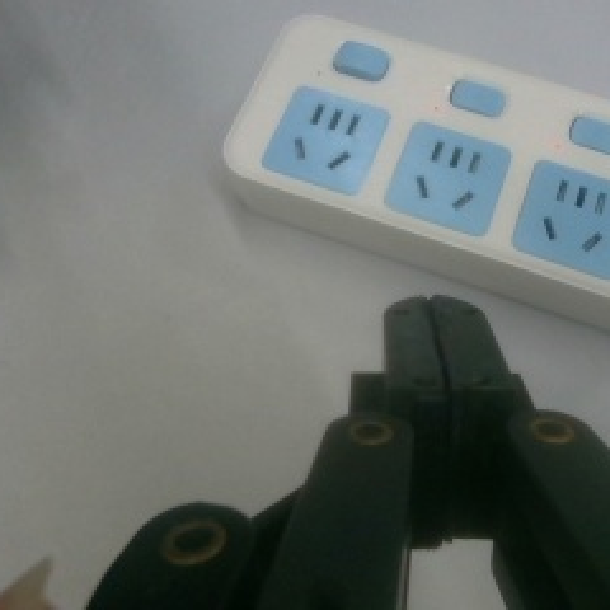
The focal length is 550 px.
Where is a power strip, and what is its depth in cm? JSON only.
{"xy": [555, 196], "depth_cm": 17.8}
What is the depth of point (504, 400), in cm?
8.1
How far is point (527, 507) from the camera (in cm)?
6.5
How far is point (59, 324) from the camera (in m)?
0.194
